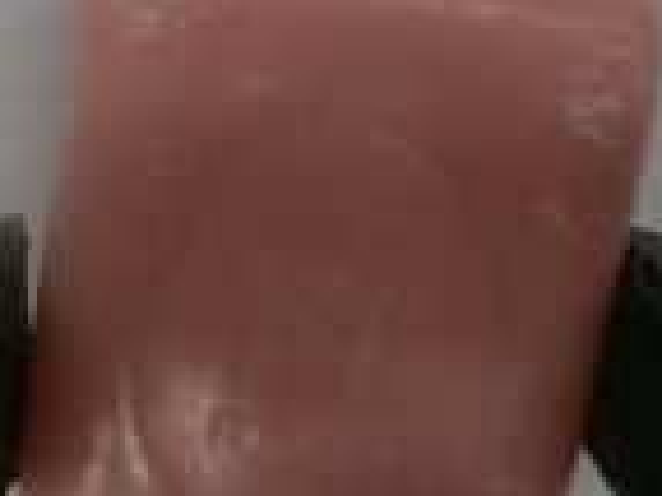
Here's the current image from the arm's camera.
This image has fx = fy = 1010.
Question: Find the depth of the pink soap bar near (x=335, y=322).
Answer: 7.9 cm

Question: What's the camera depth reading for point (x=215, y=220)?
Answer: 7.7 cm

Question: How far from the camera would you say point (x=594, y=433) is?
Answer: 9.3 cm

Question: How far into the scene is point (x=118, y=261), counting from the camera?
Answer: 7.7 cm

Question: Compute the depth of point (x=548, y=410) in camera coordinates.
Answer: 8.3 cm

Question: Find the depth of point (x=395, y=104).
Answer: 7.7 cm

